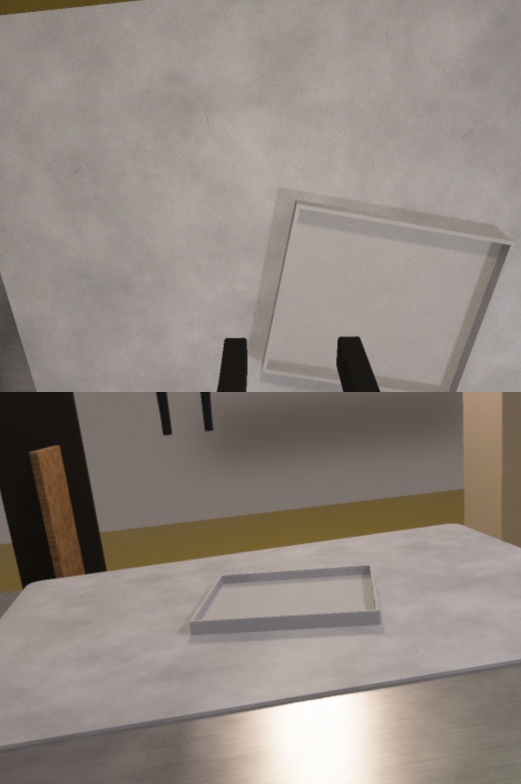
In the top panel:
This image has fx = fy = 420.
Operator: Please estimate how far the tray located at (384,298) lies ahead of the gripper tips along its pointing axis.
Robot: 15.0cm
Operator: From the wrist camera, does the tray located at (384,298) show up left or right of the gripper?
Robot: right
